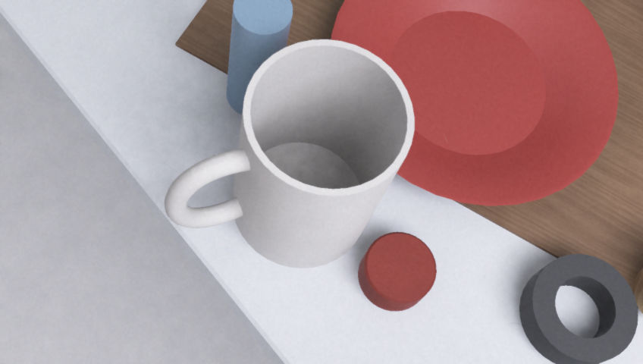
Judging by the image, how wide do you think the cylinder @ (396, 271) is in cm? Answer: 4.0 cm
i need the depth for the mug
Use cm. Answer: 46.3 cm
